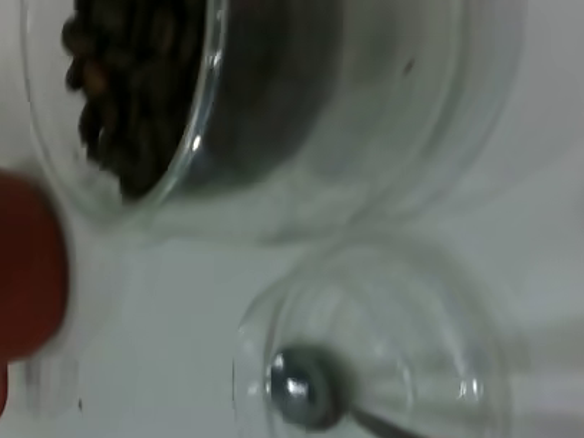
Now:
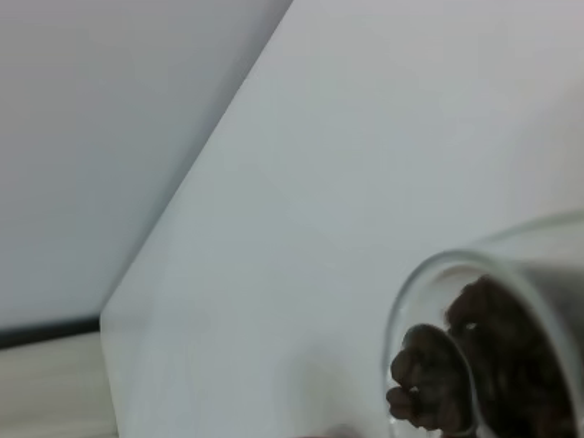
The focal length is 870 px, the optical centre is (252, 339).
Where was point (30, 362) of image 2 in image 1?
out of view
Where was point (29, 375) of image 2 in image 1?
out of view
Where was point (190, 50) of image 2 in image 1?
out of view
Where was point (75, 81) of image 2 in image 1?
out of view
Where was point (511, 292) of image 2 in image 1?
out of view
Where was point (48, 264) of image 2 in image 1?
out of view
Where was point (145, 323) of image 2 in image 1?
out of view
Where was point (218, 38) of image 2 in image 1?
out of view
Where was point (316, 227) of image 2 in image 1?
out of view
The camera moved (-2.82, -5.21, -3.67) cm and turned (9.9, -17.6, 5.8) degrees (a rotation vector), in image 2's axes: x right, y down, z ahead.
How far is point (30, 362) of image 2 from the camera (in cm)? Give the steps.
Same point in image 1: out of view, so can't triangulate
Estimated depth: about 105.6 cm
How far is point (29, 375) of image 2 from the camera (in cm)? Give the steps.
Same point in image 1: out of view, so can't triangulate
Estimated depth: about 105.5 cm
